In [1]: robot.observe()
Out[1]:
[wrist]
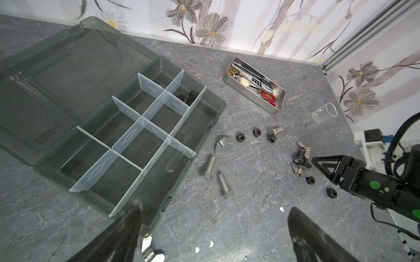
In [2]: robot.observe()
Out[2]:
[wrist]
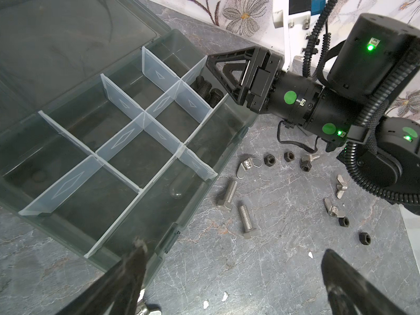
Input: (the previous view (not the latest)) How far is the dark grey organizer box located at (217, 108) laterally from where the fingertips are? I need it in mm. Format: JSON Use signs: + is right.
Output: {"right_mm": 12}
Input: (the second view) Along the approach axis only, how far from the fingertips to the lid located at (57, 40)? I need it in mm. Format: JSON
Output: {"estimate_mm": 236}
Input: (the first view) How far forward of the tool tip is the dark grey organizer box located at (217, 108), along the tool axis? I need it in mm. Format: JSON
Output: {"estimate_mm": 309}
